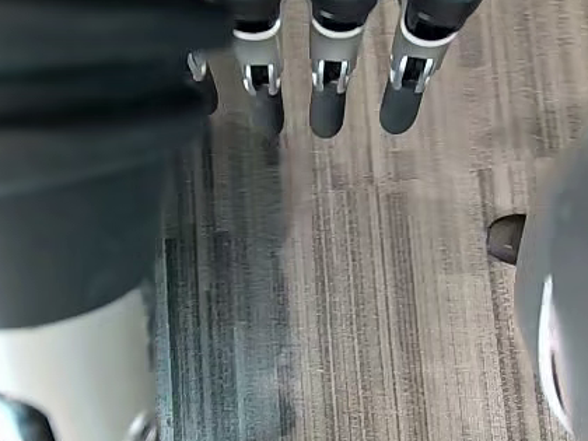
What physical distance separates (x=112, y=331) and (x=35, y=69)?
0.040 metres

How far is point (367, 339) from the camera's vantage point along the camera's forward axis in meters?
0.625

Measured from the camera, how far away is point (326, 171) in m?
0.672

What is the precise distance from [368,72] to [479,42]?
15.9 cm

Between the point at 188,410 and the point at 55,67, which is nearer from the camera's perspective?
the point at 55,67

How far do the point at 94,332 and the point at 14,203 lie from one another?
0.078 ft

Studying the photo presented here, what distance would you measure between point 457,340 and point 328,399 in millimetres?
212

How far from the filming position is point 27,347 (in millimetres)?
61

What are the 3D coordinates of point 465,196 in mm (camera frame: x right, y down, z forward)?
(239, -33, 586)

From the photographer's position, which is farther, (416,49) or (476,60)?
(476,60)

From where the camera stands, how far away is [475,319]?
0.568m

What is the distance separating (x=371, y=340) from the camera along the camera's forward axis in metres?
0.622

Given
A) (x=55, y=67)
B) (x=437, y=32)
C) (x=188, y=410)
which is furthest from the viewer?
(x=188, y=410)

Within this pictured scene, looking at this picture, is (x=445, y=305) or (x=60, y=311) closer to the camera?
(x=60, y=311)

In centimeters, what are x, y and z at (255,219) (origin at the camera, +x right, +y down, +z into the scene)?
(-6.4, -0.2, 71.3)

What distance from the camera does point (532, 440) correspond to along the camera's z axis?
0.525 metres

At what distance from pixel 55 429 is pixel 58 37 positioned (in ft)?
0.191

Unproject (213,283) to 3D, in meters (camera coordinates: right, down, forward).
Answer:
(-0.140, 0.110, 0.734)

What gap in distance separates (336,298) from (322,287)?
1.11 inches

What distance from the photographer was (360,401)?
0.618 metres

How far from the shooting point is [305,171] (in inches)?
27.05

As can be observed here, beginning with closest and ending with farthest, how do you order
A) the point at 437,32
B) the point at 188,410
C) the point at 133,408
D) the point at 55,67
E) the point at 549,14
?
the point at 55,67, the point at 133,408, the point at 437,32, the point at 549,14, the point at 188,410

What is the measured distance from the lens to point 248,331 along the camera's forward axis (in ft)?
2.295
